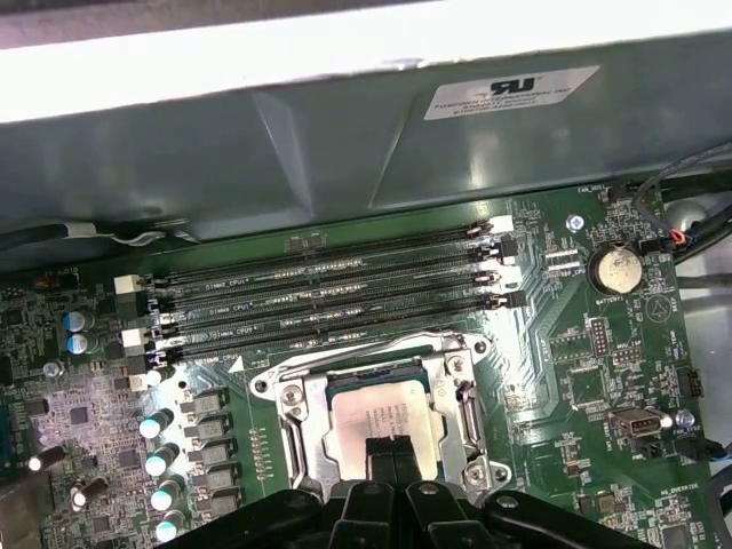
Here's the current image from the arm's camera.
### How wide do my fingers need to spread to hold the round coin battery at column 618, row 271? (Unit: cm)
About 2.4 cm.

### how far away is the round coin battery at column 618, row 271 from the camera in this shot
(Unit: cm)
About 19.6 cm.

